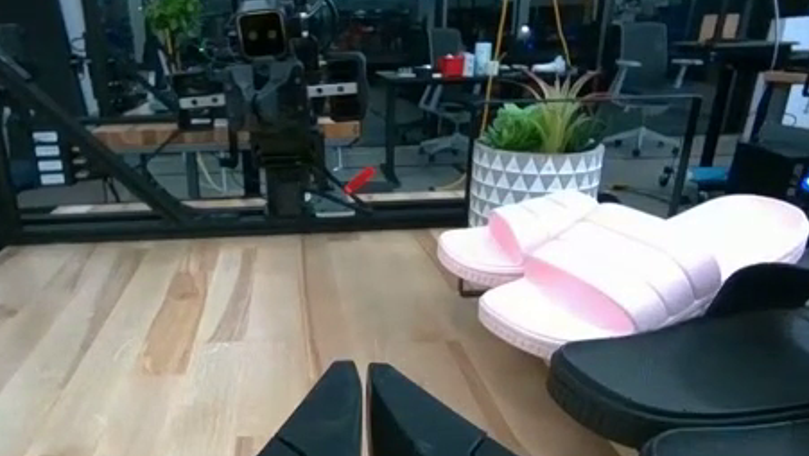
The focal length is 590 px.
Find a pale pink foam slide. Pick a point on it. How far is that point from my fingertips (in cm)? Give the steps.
Where the fingertips would meet: pixel (377, 385), depth ≈ 10.9 cm
Pale pink foam slide: pixel (628, 273), depth ≈ 35.5 cm
Forward = object depth - fingertip depth = 35.5 - 10.9 = 24.6 cm
Right of the fingertips ≈ 17.7 cm
Down from the fingertips ≈ -2.6 cm
Distance = √(forward² + right² + down²) = √(24.6² + 17.7² + (-2.6)²) = 30.4 cm
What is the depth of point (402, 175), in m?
4.729
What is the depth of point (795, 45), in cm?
343.6
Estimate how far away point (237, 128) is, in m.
0.562
